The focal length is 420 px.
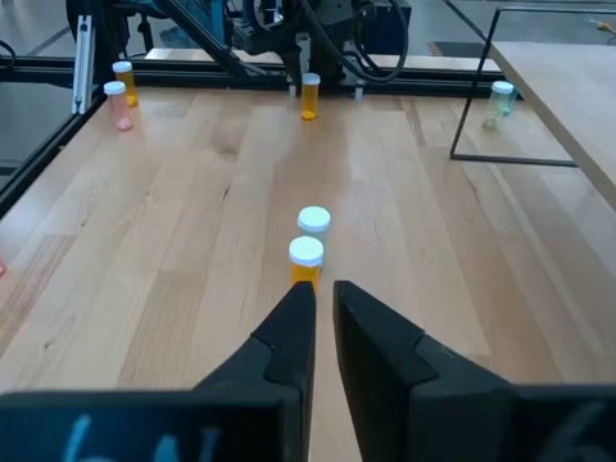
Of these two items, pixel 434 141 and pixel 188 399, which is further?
pixel 434 141

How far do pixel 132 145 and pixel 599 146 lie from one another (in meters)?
0.509

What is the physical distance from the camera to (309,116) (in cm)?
61.4

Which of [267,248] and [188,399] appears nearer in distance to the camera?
[188,399]

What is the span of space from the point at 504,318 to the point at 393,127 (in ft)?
1.121

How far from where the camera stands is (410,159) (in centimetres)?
54.0

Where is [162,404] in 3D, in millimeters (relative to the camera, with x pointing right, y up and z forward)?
(-12, -15, 34)

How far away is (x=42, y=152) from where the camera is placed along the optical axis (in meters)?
0.518

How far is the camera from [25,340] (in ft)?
1.028

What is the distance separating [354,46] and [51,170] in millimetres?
496

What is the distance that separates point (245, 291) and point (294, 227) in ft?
0.321

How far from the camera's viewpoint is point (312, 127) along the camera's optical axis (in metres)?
0.598

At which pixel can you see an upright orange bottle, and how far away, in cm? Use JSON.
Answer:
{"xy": [308, 93], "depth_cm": 59.3}

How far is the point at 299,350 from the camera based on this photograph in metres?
0.068

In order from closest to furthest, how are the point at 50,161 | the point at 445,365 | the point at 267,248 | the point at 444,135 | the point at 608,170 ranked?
the point at 445,365, the point at 608,170, the point at 267,248, the point at 50,161, the point at 444,135

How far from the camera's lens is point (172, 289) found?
360 mm

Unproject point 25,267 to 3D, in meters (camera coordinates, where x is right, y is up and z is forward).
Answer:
(-0.264, -0.034, 0.370)

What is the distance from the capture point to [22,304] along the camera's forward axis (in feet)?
1.113
